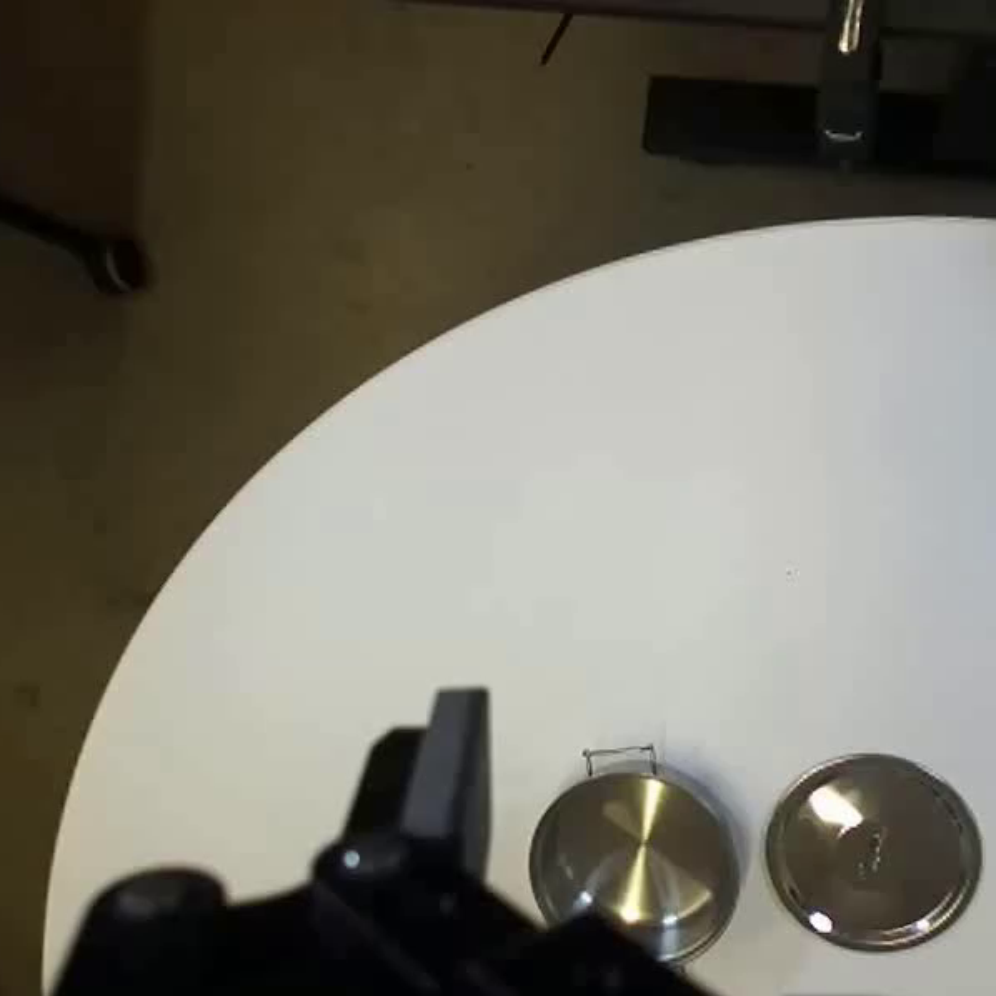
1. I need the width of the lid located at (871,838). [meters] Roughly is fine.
0.10
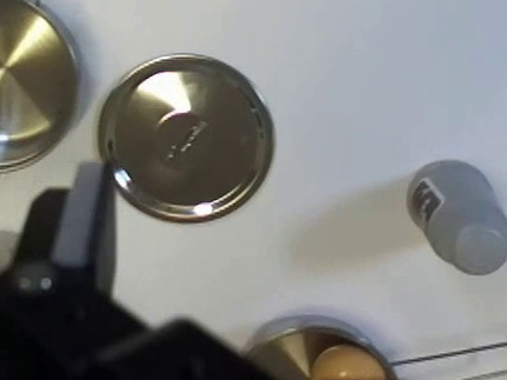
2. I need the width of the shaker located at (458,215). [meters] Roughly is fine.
0.04
